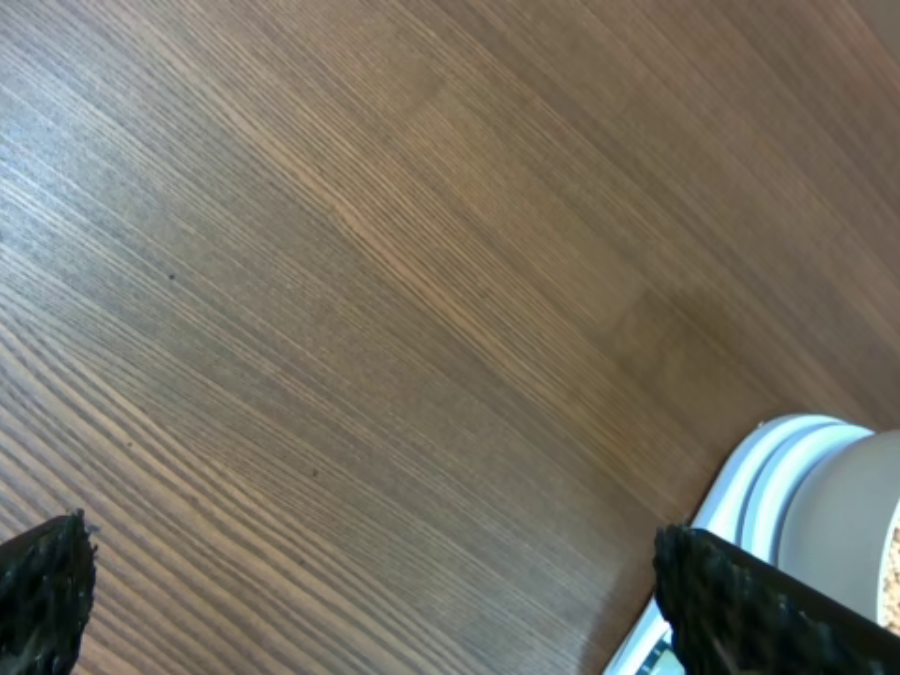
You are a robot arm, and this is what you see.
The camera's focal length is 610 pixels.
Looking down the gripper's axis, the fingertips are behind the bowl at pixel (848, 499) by 15.6 cm.
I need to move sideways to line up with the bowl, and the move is 22.1 cm right.
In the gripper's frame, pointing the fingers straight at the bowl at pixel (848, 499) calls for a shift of 22.1 cm right and 12.4 cm down.
